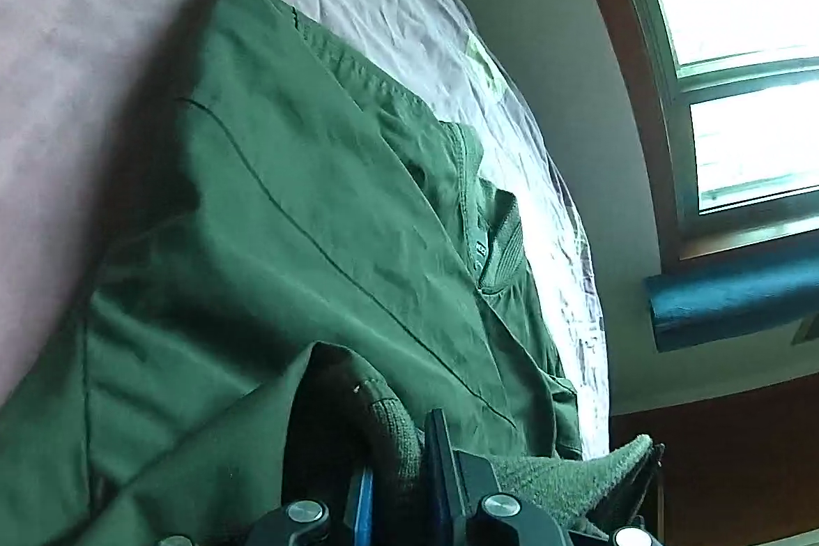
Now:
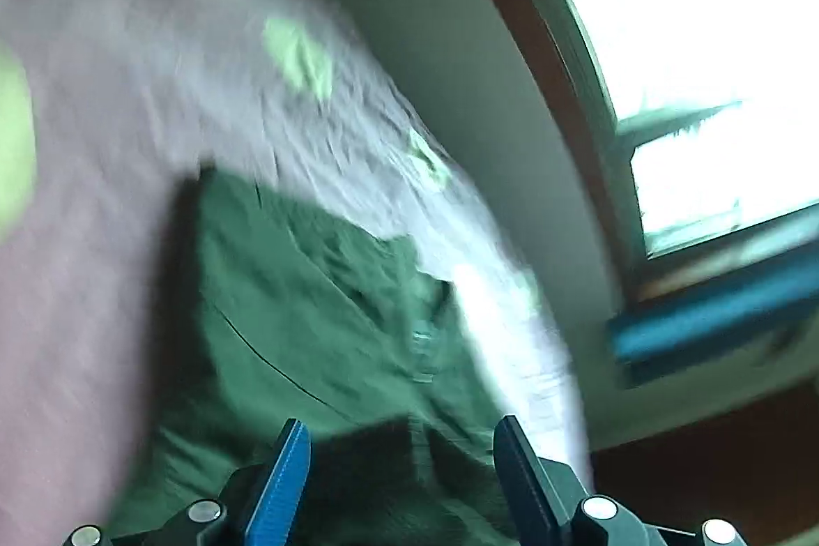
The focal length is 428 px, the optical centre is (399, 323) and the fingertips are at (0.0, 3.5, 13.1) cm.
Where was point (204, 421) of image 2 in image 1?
[168, 282]
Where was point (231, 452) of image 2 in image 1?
[205, 340]
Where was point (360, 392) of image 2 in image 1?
[419, 290]
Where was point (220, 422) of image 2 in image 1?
[192, 285]
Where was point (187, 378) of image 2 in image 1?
[153, 212]
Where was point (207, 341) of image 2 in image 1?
[193, 154]
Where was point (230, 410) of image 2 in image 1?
[211, 264]
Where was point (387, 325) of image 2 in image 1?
[446, 218]
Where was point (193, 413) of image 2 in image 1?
[152, 267]
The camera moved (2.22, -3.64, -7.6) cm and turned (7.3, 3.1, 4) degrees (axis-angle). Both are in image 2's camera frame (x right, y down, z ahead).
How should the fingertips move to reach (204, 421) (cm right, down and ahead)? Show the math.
In image 1: (168, 282)
Lens distortion: too large to triangulate
Estimated depth ~ 16.1 cm
Right of the camera ~ -8.1 cm
Down from the camera ~ 4.1 cm
Offset = (right, down, depth) - fingertips = (-8.1, 4.1, 16.1) - (0.0, 3.5, 13.1) = (-8.1, 0.6, 3.0) cm
Between the fingers? no
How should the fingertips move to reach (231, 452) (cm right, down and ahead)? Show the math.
In image 1: (205, 340)
Lens distortion: too large to triangulate
Estimated depth ~ 16.9 cm
Right of the camera ~ -7.3 cm
Down from the camera ~ 5.6 cm
Offset = (right, down, depth) - fingertips = (-7.3, 5.6, 16.9) - (0.0, 3.5, 13.1) = (-7.3, 2.1, 3.8) cm
Between the fingers? no
